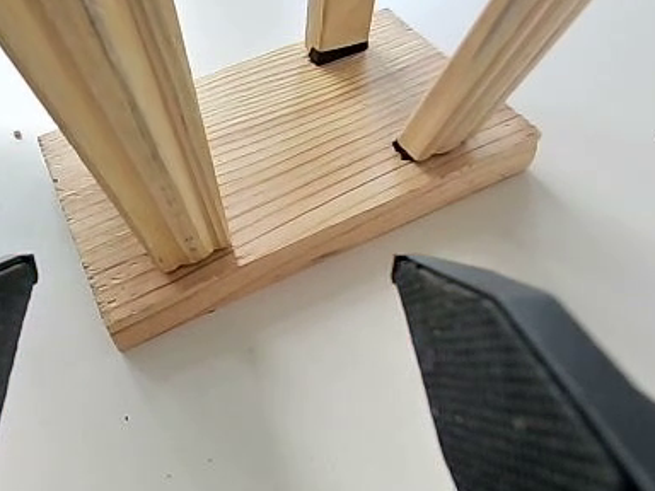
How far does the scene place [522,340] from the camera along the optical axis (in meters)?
0.069

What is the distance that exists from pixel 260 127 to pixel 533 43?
0.416ft

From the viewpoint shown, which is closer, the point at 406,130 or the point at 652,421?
the point at 652,421

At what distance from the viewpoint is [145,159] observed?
154 mm

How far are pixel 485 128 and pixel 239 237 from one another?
13.3 cm

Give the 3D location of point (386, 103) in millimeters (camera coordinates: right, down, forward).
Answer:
(30, -75, 283)

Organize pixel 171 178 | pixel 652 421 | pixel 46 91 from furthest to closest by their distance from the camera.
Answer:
pixel 171 178, pixel 46 91, pixel 652 421

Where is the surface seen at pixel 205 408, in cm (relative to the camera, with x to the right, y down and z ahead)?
(-5.0, 6.7, 20.8)

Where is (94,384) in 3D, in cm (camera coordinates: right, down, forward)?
(-9.9, 6.0, 21.0)

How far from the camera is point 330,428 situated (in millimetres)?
208

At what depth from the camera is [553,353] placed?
6.6 cm

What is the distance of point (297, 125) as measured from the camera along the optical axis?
10.70 inches

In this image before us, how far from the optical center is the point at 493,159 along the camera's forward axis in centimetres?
26.6

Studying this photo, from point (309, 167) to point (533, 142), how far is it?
10.9 cm

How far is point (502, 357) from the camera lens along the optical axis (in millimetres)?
72

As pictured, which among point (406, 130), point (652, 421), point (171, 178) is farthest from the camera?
point (406, 130)

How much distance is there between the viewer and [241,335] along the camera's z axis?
0.228m

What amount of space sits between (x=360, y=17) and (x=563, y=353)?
0.265m

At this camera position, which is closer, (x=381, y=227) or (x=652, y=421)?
(x=652, y=421)

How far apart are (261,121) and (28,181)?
0.137 metres

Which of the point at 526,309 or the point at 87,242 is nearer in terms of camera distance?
the point at 526,309

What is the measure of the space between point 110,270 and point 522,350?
0.188 m

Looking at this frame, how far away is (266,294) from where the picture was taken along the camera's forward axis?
0.786 feet
